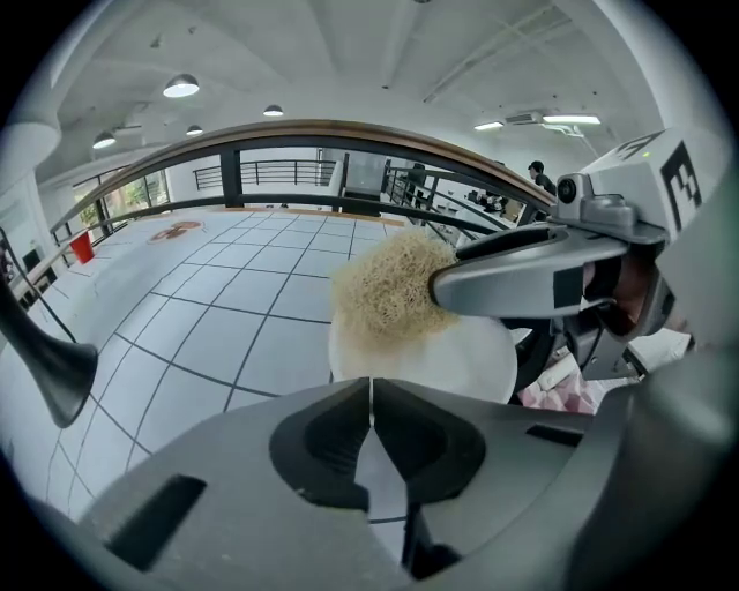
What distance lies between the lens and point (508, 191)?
1.591 feet

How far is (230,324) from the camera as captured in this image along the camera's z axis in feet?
0.430

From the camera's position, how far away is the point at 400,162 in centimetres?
463.8

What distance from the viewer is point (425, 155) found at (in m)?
0.415

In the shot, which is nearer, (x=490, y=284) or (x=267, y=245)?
(x=490, y=284)

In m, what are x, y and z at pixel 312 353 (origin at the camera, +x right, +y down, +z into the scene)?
(-0.044, 0.046, 0.127)

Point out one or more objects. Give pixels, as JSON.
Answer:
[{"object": "white plate", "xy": [473, 359]}]

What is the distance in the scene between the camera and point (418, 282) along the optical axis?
106mm

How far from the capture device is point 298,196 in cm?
49.4

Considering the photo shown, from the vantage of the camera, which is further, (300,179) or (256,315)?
(300,179)

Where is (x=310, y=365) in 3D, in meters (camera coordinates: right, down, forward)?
(-0.043, 0.053, 0.120)

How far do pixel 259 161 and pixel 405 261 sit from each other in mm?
6658

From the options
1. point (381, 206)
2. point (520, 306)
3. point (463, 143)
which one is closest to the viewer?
point (520, 306)

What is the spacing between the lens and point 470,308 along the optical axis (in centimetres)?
8.2

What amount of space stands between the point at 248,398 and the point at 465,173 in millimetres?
694

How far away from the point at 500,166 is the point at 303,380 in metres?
0.761

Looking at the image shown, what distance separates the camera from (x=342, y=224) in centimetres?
35.9

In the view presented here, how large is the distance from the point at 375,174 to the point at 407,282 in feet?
20.451
